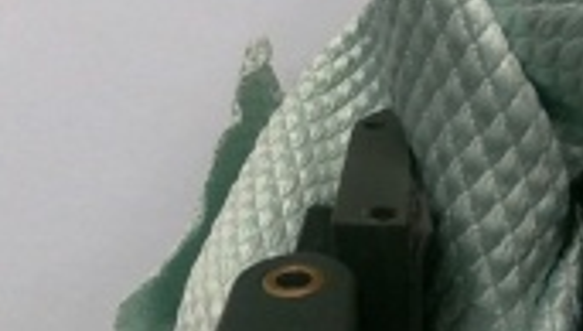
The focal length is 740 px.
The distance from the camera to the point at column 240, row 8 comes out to 26.9 centimetres.
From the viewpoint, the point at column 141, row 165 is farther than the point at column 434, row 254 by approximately 14.8 centimetres.
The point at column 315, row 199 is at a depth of 11.4 centimetres.
